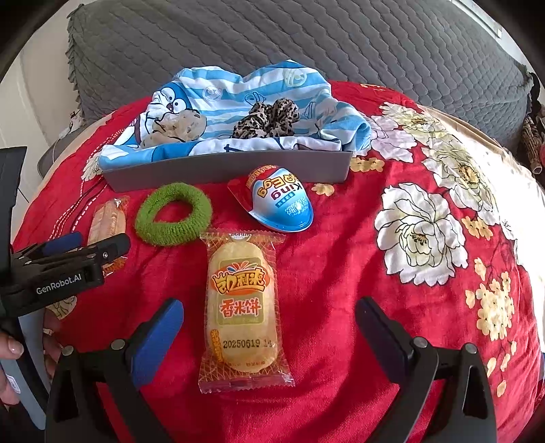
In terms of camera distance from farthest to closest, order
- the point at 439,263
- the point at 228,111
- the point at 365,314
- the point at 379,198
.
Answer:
the point at 228,111 → the point at 379,198 → the point at 439,263 → the point at 365,314

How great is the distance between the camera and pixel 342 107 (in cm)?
17.1

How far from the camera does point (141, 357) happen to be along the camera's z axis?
0.06m

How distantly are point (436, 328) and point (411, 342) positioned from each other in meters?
0.08

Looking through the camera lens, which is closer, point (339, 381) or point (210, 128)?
point (339, 381)

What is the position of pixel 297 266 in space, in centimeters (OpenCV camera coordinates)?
(1.9, 2.0, 14.9)

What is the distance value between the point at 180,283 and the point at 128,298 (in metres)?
0.06

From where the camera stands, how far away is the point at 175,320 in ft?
0.33

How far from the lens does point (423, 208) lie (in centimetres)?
16.4

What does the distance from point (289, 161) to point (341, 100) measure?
26.2 cm

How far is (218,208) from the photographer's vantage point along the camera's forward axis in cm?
18.7

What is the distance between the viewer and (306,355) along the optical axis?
4.49 inches

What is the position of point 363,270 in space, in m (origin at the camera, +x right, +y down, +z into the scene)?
(0.069, 0.024, 0.145)

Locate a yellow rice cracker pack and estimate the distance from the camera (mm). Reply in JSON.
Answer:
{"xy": [243, 303], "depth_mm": 113}

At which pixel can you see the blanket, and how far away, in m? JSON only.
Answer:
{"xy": [426, 239], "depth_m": 0.148}

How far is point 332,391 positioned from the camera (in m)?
0.10

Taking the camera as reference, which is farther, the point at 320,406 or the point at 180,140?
the point at 180,140

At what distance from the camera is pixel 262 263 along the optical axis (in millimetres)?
127

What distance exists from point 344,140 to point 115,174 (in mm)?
261
